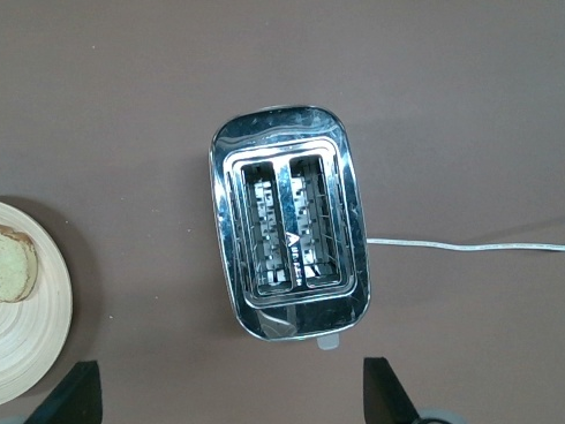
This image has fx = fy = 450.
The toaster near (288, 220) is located 0.319 m from the end effector's fingertips.
